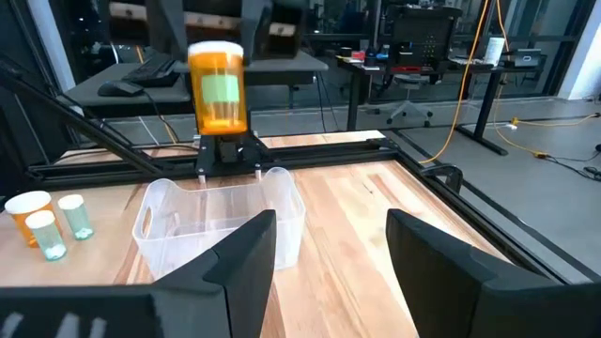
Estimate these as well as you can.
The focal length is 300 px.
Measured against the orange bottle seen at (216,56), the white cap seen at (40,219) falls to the left in the image.
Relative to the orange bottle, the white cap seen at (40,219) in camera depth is farther.
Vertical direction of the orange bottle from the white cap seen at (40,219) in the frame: up
